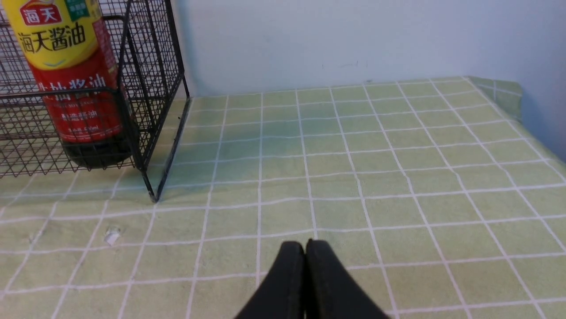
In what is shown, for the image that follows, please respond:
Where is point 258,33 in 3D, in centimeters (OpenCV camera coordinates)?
(-4.3, -17.8, 53.4)

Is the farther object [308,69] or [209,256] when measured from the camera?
[308,69]

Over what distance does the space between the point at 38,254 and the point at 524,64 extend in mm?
633

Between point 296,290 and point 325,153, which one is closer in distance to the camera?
point 296,290

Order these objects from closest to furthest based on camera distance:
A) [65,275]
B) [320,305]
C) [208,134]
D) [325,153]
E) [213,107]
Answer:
[320,305], [65,275], [325,153], [208,134], [213,107]

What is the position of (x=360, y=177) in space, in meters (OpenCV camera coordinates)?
(0.071, 0.010, 0.409)

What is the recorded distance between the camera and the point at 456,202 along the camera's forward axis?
0.370 metres

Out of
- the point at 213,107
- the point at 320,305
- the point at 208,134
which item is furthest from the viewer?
the point at 213,107

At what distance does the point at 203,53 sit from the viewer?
54.7cm

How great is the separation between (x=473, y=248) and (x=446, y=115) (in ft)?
0.721

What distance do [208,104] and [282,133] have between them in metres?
0.134

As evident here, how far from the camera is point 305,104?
54.4cm

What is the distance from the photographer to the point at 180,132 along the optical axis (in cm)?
49.9

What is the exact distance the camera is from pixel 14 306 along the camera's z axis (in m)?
0.301

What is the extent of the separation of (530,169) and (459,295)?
186 mm

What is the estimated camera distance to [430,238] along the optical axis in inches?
13.25

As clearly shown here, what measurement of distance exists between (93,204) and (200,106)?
213 millimetres

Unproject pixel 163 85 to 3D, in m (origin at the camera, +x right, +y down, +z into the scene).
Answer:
(-0.153, -0.097, 0.482)

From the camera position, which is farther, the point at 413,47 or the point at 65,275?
the point at 413,47

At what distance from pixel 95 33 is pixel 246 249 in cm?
20.7

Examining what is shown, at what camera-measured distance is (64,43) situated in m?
0.296

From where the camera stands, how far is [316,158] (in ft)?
1.439

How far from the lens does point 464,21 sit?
53.6 cm
